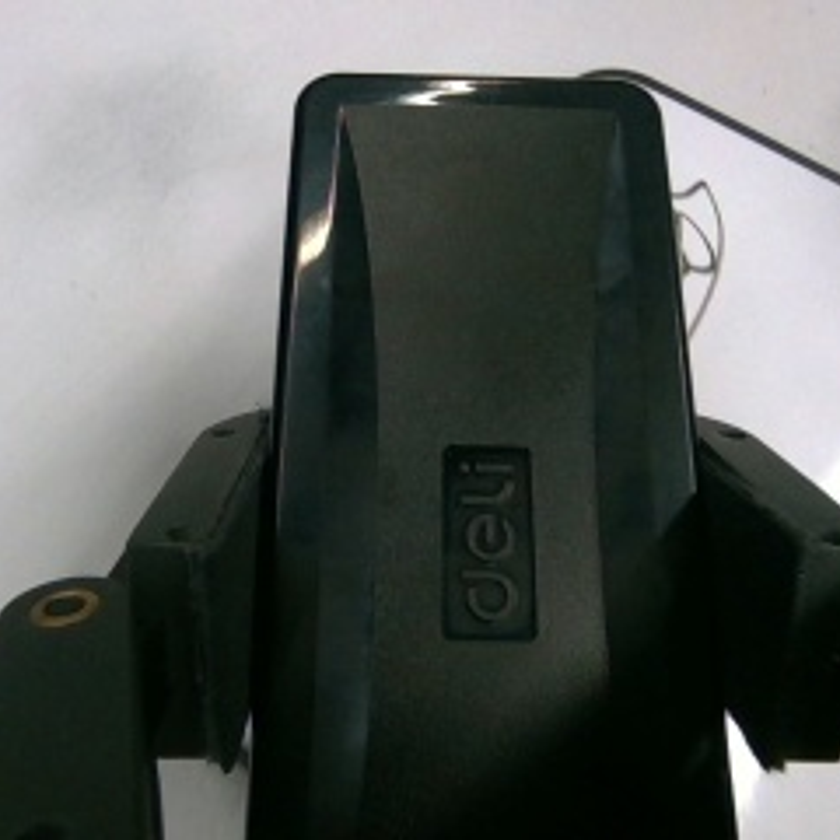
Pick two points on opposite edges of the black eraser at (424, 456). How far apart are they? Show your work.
Physical size ≈ 4.4 cm
Edge pixels: (278, 456), (691, 456)
Size in pixels = 691 - 278 = 413 px
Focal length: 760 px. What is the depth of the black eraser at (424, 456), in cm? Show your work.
Distance = focal length · physical size / size in pixels = 760 · 4.4 / 413 = 8.1 cm
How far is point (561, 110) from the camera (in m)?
0.091
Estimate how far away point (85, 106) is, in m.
0.213
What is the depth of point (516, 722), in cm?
7.2
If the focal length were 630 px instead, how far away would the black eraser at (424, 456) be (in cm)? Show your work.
Distance = focal length · physical size / size in pixels = 630 · 4.4 / 413 = 6.7 cm
